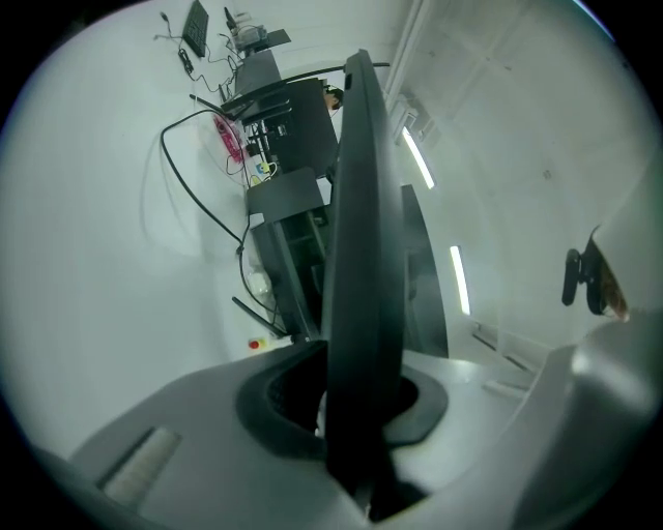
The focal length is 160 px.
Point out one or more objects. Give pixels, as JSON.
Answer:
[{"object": "keyboard", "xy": [196, 29]}]

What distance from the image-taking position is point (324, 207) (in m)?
0.345

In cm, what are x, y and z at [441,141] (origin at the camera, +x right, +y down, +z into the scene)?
(204.4, -237.1, 213.9)

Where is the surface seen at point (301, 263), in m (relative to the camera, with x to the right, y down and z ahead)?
(-0.074, -0.005, 0.352)

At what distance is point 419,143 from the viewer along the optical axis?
2104mm

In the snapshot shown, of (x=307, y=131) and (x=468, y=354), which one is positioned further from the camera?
(x=468, y=354)

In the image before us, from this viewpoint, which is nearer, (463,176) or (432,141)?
(463,176)

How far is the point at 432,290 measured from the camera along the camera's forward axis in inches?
14.08

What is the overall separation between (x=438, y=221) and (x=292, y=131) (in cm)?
342.0

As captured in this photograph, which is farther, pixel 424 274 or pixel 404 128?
pixel 404 128

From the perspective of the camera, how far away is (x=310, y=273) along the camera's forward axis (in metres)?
0.352

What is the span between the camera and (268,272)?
17.93 inches

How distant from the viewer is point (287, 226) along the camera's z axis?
13.66 inches

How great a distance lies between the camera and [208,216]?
0.907 ft

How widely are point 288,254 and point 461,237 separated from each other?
3.562m

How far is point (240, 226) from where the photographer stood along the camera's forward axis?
0.412 m

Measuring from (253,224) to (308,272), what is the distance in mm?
268

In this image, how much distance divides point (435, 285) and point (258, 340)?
456 mm
